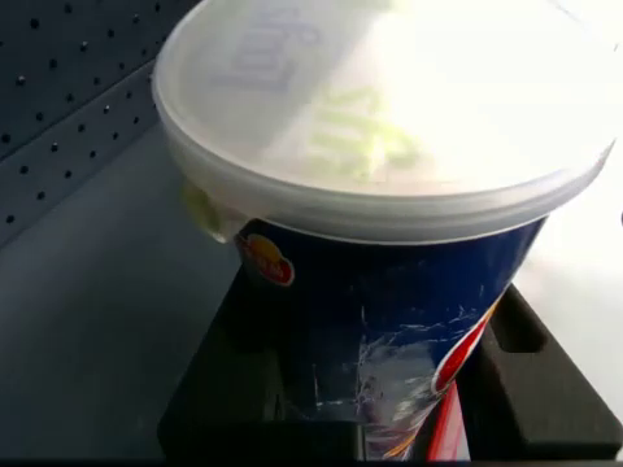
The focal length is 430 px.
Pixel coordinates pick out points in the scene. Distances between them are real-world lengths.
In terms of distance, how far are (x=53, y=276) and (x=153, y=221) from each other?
2.80 inches

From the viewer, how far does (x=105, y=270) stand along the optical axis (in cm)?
28.2

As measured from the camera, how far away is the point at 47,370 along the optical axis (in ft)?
0.787

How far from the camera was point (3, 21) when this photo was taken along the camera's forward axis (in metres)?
0.249

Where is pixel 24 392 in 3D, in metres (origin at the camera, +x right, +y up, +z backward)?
(-0.153, -0.085, -0.232)

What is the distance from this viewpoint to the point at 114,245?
0.295 meters

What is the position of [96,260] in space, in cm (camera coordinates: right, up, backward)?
(-14.1, -1.8, -28.7)

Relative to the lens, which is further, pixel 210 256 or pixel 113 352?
pixel 210 256

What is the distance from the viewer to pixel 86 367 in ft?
0.791

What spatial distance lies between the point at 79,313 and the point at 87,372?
0.040 m

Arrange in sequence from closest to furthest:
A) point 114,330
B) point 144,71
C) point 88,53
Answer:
1. point 114,330
2. point 88,53
3. point 144,71

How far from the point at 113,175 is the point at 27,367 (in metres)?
0.157

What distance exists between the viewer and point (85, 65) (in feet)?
1.000

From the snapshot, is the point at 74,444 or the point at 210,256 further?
the point at 210,256

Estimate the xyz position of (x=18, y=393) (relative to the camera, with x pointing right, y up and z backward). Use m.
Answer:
(-0.155, -0.085, -0.231)

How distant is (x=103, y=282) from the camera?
0.906 feet

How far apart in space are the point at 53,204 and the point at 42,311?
91 mm

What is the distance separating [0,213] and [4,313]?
0.066 m

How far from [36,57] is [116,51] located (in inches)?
2.54

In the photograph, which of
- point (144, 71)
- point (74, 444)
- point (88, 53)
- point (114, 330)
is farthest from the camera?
point (144, 71)

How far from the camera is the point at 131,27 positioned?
0.331 meters

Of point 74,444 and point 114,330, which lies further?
point 114,330

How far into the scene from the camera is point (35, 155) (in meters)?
0.291
